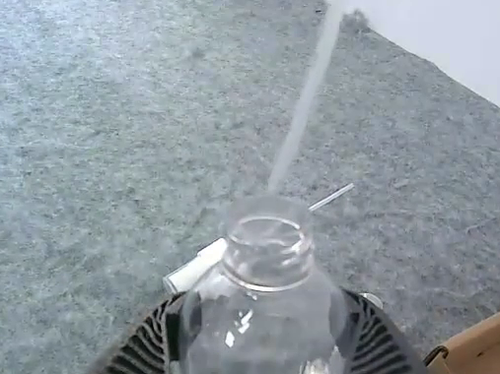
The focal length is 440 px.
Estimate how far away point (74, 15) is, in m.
0.383
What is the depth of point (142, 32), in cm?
38.0
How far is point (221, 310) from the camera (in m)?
0.118
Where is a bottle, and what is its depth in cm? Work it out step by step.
Position in the image: (266, 343)
Opposite edges: (180, 321), (348, 321)
Span in the image = 348 - 180 = 168 px
Physical span ≈ 4.3 cm
Distance from the camera = focal length × physical span / span in the image = 440 × 4.3 / 168 = 11.3 cm
